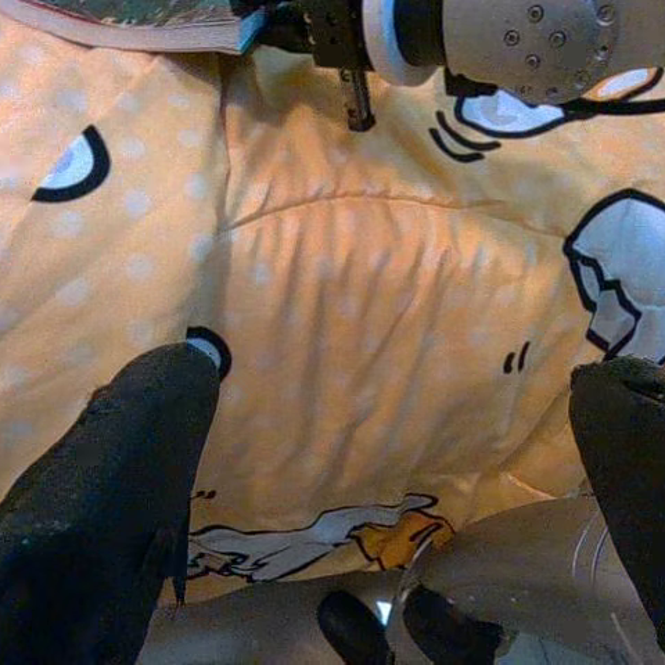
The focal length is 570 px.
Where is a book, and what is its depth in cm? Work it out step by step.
Position in the image: (190, 27)
Edge pixels: (33, 27), (261, 27)
Span in the image = 261 - 33 = 228 px
Actual span ≈ 10.7 cm
Distance = focal length * actual span / span in the image = 570 * 10.7 / 228 = 26.8 cm
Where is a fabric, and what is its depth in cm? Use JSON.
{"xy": [408, 280], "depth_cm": 29.1}
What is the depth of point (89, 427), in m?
0.07
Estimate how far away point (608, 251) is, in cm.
33.2
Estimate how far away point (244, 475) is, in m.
0.34
